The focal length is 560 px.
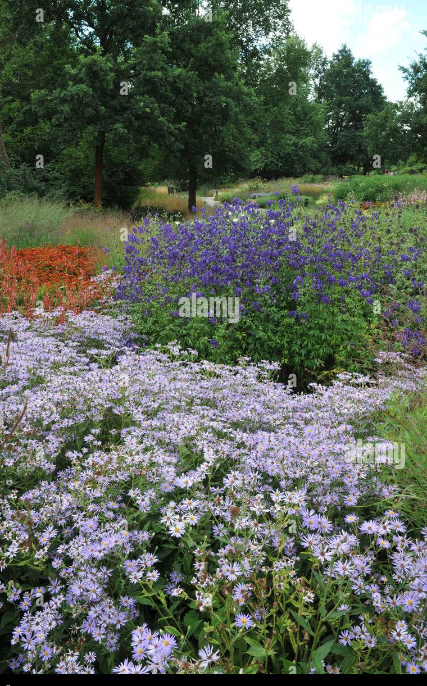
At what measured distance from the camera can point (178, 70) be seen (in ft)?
60.0

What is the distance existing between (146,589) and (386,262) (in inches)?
211

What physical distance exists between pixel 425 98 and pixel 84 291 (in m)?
34.0

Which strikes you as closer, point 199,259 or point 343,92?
point 199,259

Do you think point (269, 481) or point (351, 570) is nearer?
point (351, 570)

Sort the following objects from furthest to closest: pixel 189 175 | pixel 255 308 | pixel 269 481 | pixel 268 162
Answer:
1. pixel 268 162
2. pixel 189 175
3. pixel 255 308
4. pixel 269 481

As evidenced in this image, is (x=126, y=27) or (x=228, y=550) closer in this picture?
(x=228, y=550)

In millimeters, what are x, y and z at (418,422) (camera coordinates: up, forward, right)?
(-403, 2837, 1037)

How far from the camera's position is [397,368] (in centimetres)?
428

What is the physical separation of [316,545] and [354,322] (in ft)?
13.2

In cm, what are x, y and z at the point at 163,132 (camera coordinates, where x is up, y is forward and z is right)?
(711, 1872, -168)

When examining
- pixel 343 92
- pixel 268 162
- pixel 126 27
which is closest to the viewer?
pixel 126 27

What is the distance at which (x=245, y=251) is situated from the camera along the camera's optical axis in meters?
5.80

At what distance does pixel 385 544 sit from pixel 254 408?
130 cm

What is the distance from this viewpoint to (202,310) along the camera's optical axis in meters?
5.78

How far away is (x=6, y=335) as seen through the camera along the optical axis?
5048mm

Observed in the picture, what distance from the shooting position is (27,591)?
2.24 meters

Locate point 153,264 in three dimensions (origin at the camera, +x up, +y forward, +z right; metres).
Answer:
(0.97, 6.86, -0.75)

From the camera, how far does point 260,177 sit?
1841 inches

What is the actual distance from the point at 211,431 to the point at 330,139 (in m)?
61.1

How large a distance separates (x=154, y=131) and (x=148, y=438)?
703 inches

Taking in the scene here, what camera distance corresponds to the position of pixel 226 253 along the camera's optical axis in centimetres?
573

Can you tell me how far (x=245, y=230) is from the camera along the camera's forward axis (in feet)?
20.1
